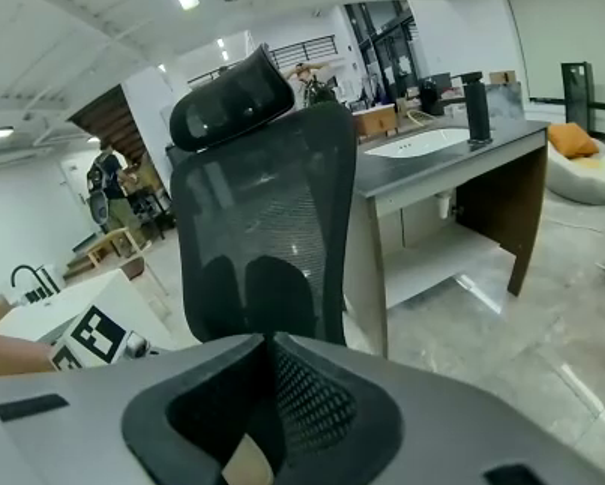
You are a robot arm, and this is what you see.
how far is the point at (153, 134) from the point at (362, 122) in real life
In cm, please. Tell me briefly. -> Measured point to point, the point at (362, 122) and the point at (153, 134) are 361 cm apart.
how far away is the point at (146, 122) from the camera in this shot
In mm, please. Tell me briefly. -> From the lens, the point at (146, 122) is about 3069 mm away.
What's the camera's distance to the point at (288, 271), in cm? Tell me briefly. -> Along the camera's viewing axis, the point at (288, 271) is 45 cm out.
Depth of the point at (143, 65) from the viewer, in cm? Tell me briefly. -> The range from the camera to the point at (143, 65) is 245 cm.
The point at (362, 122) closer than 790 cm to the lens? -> yes
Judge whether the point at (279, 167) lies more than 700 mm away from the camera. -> no
